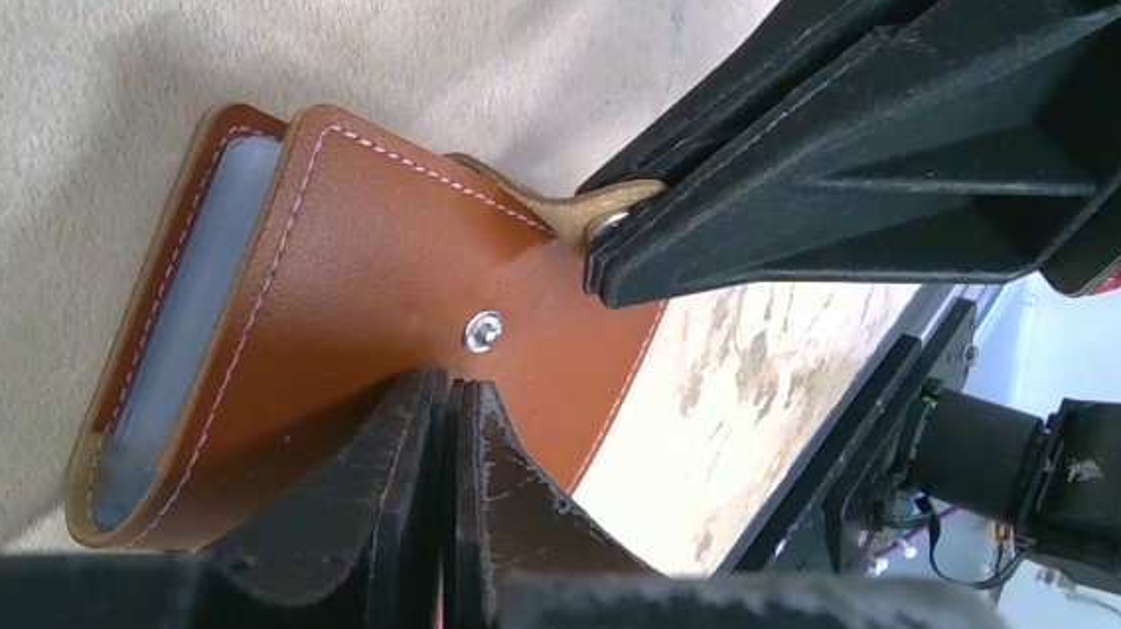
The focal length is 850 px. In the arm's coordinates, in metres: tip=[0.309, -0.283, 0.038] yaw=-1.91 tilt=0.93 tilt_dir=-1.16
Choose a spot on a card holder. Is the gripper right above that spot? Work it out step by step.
Card holder: at (342, 245)
Where the gripper would land: (337, 342)
Error right in the picture ≈ -0.019 m
Error up in the picture ≈ 0.029 m
Picture right, in the arm's axes = (cos(yaw), sin(yaw)) = (cos(-1.91), sin(-1.91)) = (-0.333, -0.943)
Picture up, in the arm's axes = (-sin(yaw), cos(yaw)) = (0.943, -0.333)
Move = error right * picture right + error up * picture up = -0.019 * (-0.333, -0.943) + 0.029 * (0.943, -0.333) = (0.034, 0.008) m
Goal = tip + move = (0.309, -0.283) + (0.034, 0.008) = (0.343, -0.275) m
Distance to move = sqrt(0.034^2 + 0.008^2) = 0.035 m
Lined up (within 0.02 m)? 0.035 >= 0.02, so no
